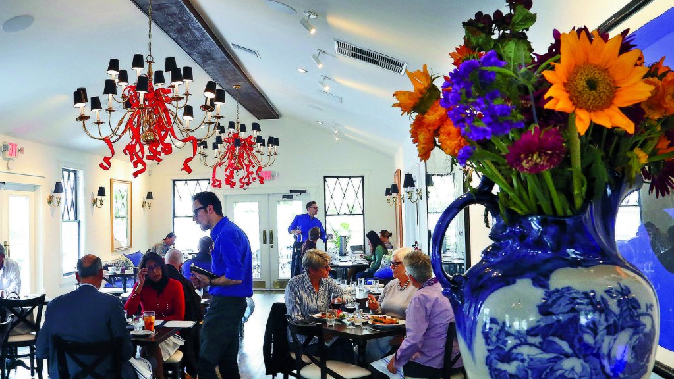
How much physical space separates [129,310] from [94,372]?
1.42 metres

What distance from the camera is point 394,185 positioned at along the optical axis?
35.8 ft

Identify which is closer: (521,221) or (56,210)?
(521,221)

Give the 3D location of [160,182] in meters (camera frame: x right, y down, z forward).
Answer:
(-4.38, -0.17, 13.79)

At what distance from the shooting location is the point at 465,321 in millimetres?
977

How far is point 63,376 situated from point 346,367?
1.98 meters

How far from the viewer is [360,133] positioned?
10.7 m

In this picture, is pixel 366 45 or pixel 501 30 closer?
pixel 501 30

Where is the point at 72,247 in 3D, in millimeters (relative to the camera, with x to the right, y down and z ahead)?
(-4964, 1095, 10444)

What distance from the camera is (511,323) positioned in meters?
0.89

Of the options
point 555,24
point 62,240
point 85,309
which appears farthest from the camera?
point 62,240

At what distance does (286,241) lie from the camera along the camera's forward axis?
13.4m

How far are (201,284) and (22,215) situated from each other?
436 centimetres

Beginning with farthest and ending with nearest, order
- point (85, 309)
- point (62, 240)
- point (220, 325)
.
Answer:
point (62, 240)
point (220, 325)
point (85, 309)

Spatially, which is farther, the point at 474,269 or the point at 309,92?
the point at 309,92

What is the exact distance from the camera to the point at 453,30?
133 inches

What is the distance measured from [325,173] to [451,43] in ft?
32.3

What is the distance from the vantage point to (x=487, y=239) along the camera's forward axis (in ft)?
12.3

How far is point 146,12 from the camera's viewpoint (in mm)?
5963

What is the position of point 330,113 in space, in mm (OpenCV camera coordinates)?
(-117, -1345, 9832)

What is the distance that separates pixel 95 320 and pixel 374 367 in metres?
2.01

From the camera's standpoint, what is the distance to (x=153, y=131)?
4.08 m

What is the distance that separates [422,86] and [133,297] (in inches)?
182
